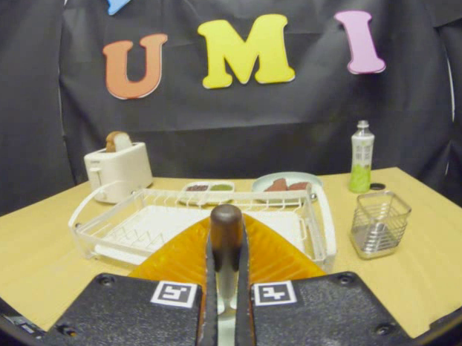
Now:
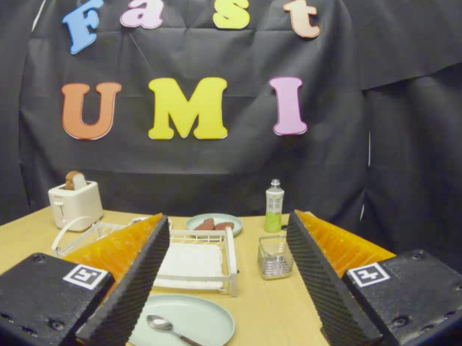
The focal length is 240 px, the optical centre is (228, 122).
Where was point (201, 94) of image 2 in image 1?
[259, 33]
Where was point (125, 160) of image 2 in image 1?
[179, 116]
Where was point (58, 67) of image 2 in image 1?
[96, 30]
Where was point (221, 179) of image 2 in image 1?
[294, 131]
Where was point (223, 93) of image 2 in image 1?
[285, 30]
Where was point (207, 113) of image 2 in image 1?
[269, 53]
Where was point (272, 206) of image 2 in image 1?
[360, 157]
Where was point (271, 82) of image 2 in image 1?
[337, 16]
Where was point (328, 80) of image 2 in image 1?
[397, 18]
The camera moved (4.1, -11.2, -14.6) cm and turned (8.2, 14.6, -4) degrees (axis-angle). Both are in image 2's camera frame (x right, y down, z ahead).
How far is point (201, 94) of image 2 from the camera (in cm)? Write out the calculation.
Match in image 1: (259, 33)
Lens distortion: too large to triangulate
Estimated depth ≈ 105.3 cm
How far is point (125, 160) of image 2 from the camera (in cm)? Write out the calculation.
Match in image 1: (179, 116)
Lens distortion: too large to triangulate
Estimated depth ≈ 97.3 cm
